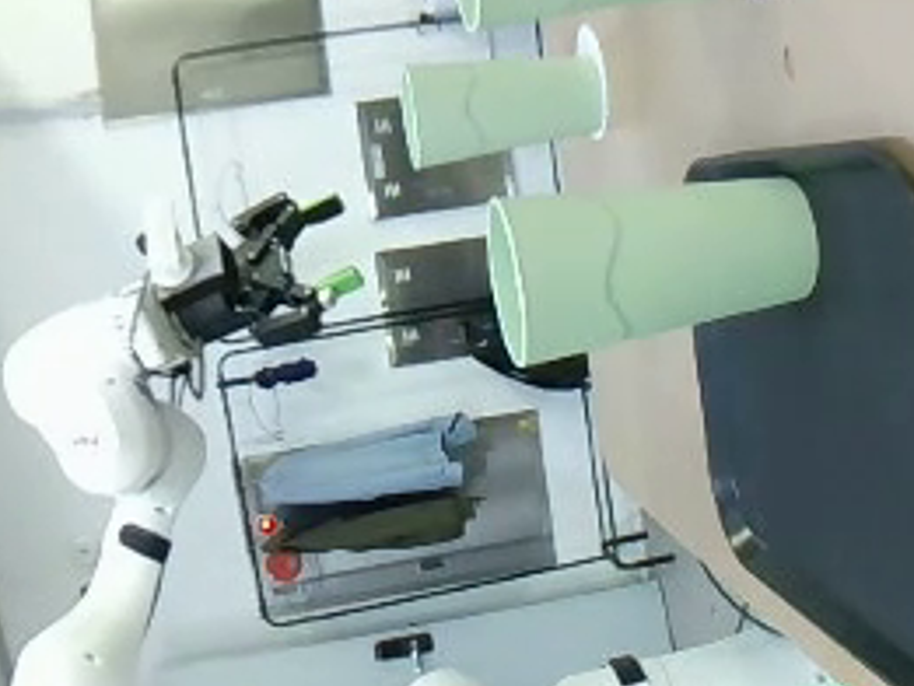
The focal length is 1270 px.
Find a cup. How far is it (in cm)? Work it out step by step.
Position in the image: (593, 271)
Edges: (643, 194), (666, 332)
Span in pixels = √((666 - 643)² + (332 - 194)²) = 140 px
Real span ≈ 7.0 cm
Depth = focal length × real span / span in pixels = 1270 × 7.0 / 140 = 63.5 cm
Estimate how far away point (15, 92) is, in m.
3.907
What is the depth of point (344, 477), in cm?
429.9
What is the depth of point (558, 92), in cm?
100.8
